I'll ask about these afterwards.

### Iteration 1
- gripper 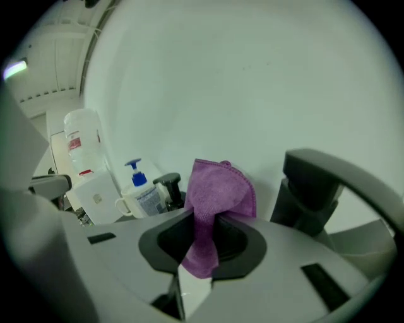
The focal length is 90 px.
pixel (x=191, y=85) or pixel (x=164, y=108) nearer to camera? Pixel (x=191, y=85).

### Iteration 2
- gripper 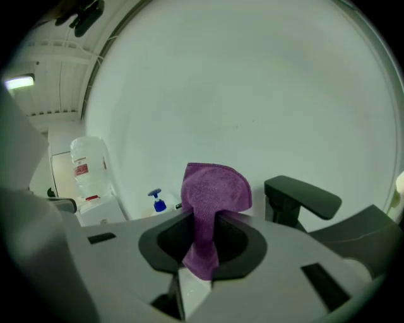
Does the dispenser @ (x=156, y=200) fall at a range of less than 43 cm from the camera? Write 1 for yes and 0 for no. 1

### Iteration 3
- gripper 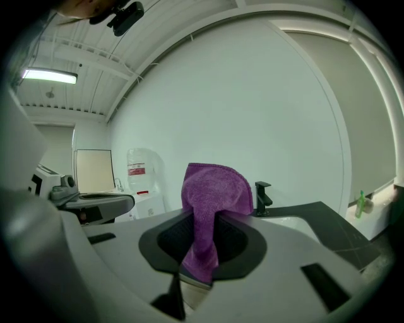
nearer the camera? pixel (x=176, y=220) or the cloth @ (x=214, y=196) Pixel (x=176, y=220).
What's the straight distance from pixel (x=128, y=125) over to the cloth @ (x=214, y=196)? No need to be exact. Roughly 197 cm.
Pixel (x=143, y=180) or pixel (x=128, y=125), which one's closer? Pixel (x=143, y=180).
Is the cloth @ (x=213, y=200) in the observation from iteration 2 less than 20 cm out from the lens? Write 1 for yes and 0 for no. 1
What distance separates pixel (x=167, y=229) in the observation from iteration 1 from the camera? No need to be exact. Roughly 5 cm.
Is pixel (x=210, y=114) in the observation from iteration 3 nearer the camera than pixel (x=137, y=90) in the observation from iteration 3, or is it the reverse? Pixel (x=210, y=114) in the observation from iteration 3.
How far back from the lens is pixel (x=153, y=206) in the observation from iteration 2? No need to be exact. Roughly 34 cm.
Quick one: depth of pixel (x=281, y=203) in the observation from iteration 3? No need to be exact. Roughly 46 cm.
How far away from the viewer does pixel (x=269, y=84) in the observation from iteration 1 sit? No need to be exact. Roughly 8 cm.
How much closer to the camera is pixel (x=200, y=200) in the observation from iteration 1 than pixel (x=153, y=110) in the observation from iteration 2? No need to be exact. 15 cm.
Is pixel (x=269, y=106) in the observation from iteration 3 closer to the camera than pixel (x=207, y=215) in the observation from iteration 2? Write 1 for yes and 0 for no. 0
